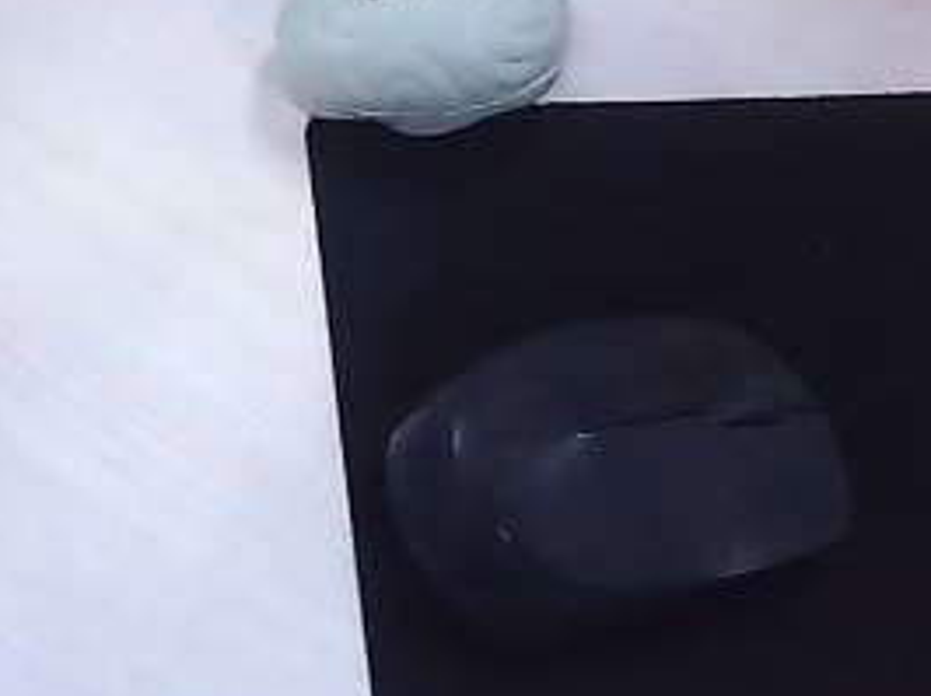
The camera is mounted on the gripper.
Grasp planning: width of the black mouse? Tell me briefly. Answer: The true width of the black mouse is 2.4 in.
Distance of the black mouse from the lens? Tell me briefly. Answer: In camera coordinates, the black mouse has a depth of 12.6 in.
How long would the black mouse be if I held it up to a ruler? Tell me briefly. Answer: At full length, the black mouse measures close to 3.8 in.
